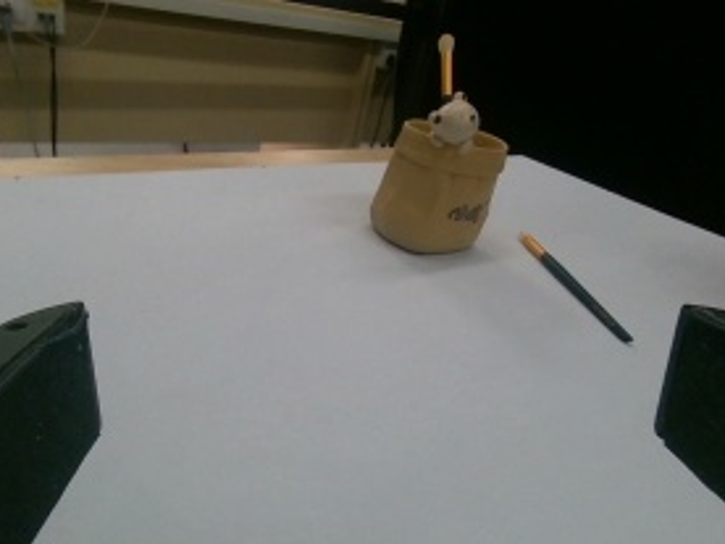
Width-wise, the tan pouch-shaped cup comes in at 7.6 centimeters.
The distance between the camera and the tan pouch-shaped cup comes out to 37.9 centimeters.
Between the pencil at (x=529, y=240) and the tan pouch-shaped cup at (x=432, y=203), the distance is 11.5 centimeters.
